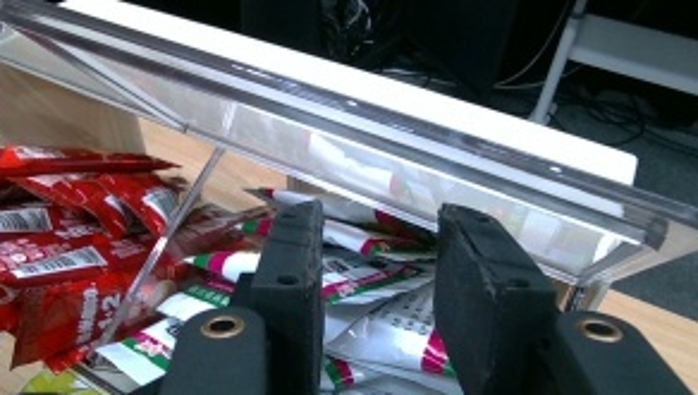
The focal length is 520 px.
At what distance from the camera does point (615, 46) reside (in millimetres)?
1607

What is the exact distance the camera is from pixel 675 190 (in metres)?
1.600

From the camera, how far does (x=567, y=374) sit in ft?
0.208

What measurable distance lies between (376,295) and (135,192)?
0.293 feet

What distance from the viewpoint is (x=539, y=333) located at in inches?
2.89

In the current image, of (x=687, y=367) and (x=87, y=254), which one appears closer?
(x=87, y=254)

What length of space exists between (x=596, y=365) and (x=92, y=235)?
187 mm

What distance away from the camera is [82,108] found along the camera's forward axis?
253 mm

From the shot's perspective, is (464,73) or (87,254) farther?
(464,73)

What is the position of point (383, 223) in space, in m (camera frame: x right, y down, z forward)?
(0.012, 0.010, 0.187)

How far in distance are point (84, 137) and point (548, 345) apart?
0.822ft

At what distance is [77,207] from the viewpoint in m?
0.181

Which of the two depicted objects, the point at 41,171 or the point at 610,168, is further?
the point at 41,171

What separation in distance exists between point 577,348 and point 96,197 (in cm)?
16.1

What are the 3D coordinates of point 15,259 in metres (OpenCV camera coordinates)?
(-0.109, 0.020, 0.166)

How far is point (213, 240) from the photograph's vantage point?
0.645 ft

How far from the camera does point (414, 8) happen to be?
198.0cm

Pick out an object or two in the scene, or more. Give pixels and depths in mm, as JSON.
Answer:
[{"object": "red packets", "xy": [13, 257], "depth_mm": 168}]
